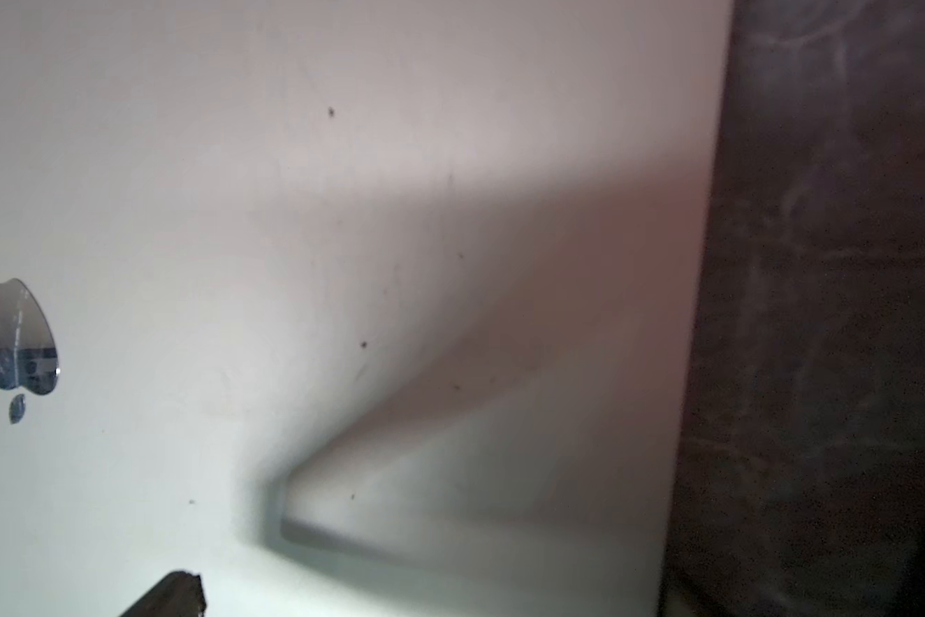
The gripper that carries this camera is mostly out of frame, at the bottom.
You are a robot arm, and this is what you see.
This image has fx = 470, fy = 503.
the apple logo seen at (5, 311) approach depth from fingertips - 4.8 cm
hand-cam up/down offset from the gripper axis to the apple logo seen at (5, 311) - 3.7 cm up
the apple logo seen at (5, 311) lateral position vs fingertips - 10.8 cm left
